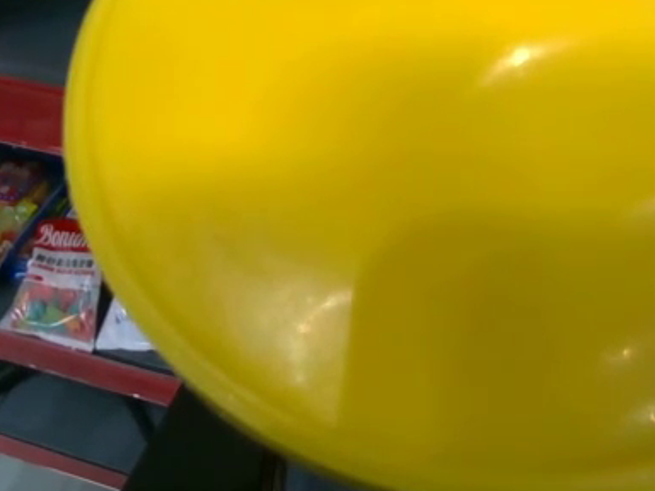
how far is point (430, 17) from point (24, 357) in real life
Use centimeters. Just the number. 74.6
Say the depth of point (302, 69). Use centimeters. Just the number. 11.3
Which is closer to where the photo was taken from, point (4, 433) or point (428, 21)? point (428, 21)
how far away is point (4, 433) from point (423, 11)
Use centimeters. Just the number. 116.9
